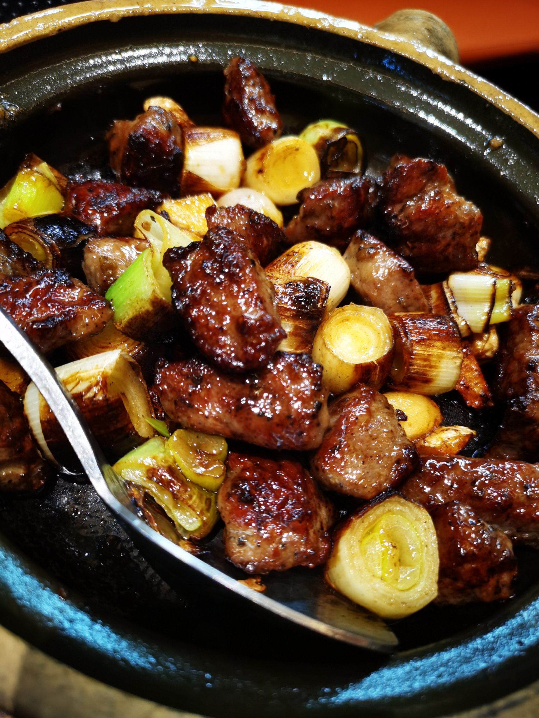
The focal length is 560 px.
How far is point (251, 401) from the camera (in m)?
0.158
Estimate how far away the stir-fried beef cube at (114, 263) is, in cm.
19.1
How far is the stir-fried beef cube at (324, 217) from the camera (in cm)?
22.3
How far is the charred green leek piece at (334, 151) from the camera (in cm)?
26.3
